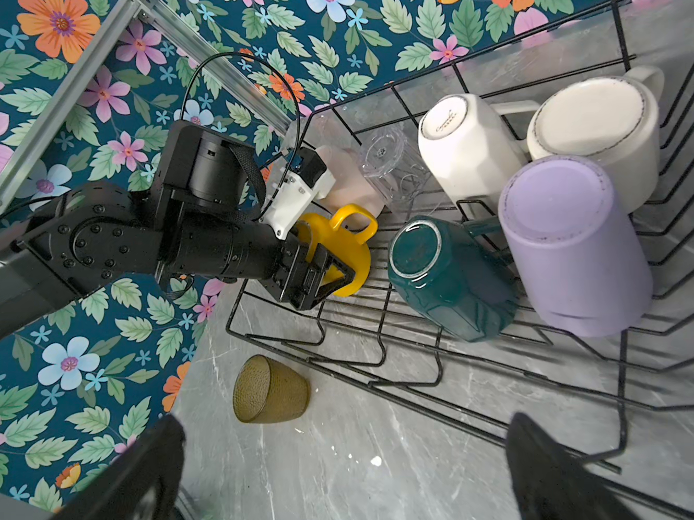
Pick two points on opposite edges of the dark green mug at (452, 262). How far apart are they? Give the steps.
True size ≈ 9.3 cm
Edges: (451, 333), (453, 222)
Size in the image = √((453 - 451)² + (333 - 222)²) = 111 px
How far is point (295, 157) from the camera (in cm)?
39.0
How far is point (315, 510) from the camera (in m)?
0.40
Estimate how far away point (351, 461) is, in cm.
39.2
